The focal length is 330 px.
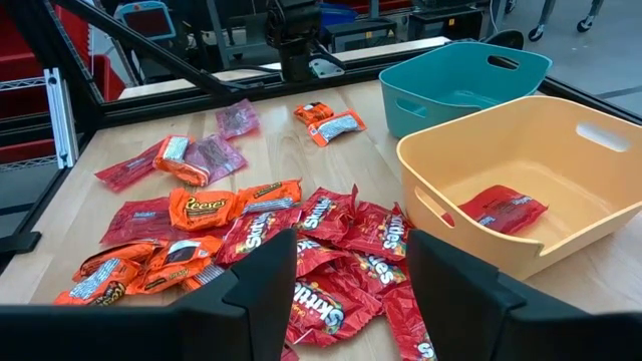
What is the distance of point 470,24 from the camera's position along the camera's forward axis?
2304 millimetres

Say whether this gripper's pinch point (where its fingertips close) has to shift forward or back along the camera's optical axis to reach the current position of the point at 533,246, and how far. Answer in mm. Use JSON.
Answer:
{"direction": "forward", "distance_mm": 94}

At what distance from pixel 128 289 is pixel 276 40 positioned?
1.377 feet

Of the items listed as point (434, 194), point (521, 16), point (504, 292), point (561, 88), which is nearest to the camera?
point (504, 292)

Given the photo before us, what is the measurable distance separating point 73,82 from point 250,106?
0.897 feet

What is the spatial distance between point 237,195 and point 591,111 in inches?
14.40

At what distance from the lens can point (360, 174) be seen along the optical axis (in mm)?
394

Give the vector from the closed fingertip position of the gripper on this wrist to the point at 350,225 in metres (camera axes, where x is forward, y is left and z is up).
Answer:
(0.201, -0.016, -0.022)

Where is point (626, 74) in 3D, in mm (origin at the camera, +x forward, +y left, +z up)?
(2556, -2400, 851)

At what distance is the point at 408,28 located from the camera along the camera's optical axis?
7.872 ft

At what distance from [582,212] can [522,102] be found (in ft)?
0.402

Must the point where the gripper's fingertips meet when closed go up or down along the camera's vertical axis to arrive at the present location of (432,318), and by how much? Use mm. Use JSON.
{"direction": "down", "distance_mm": 18}

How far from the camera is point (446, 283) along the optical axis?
79 millimetres

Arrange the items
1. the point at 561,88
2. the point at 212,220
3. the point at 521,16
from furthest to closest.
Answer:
1. the point at 521,16
2. the point at 561,88
3. the point at 212,220

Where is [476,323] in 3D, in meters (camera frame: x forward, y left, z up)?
(0.067, -0.032, -0.029)

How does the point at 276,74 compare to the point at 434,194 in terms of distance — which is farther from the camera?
the point at 276,74

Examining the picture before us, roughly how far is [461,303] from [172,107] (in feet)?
1.954

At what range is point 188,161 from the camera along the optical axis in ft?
1.435

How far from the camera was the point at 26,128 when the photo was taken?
538mm

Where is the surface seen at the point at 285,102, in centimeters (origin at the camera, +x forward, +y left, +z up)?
(57.2, 6.5, 14.0)

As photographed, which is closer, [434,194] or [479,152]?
[434,194]

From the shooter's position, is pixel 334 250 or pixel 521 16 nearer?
pixel 334 250

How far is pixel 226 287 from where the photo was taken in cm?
6.5

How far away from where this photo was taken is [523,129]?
35.6 centimetres

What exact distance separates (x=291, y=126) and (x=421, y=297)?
0.431 metres

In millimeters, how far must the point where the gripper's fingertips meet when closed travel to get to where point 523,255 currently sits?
164

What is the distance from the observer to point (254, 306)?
0.194 ft
